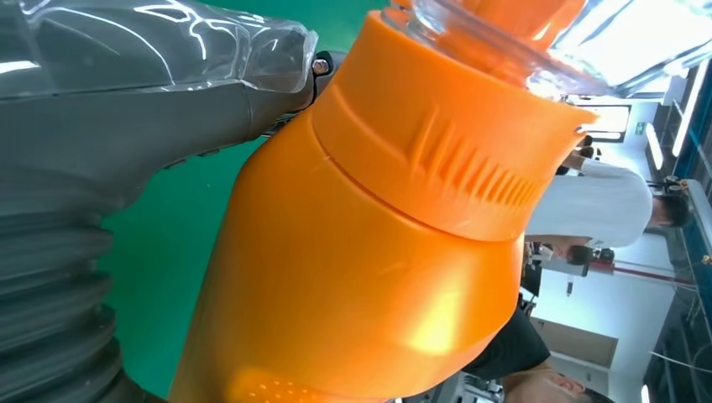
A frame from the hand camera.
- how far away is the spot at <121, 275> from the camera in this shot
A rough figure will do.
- Around 0.29 metres.
